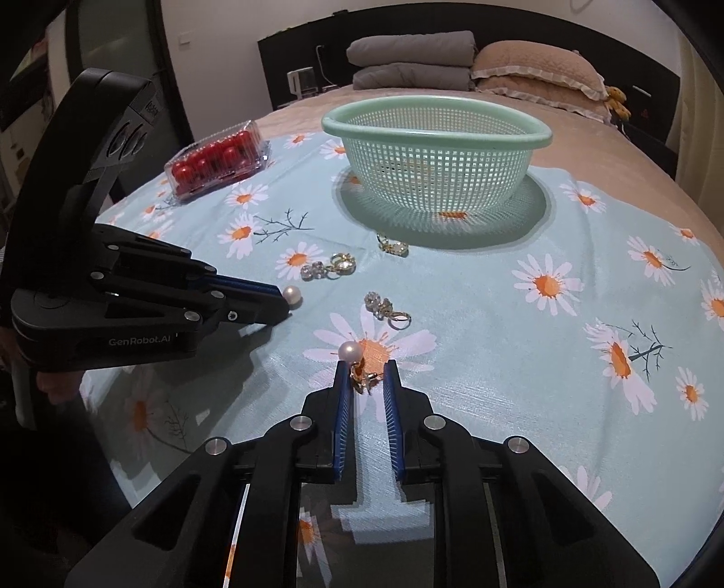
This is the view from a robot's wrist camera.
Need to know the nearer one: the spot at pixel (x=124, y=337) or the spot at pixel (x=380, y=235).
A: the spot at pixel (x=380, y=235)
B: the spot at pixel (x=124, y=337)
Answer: B
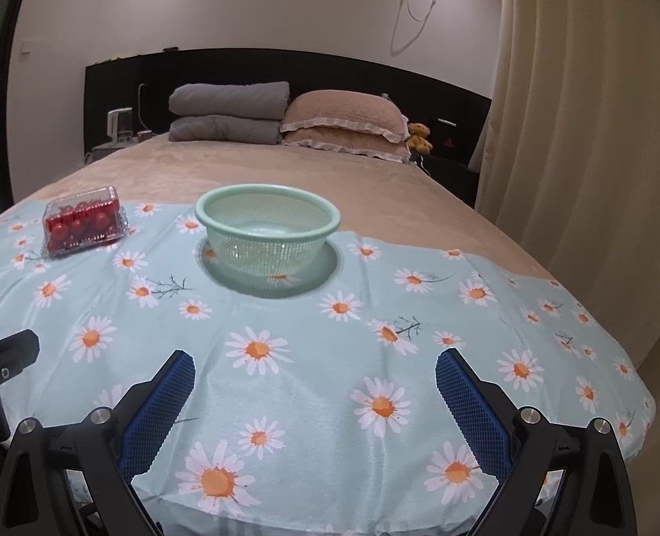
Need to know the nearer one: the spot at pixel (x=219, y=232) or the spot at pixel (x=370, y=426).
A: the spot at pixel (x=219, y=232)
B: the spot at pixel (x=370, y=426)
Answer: B
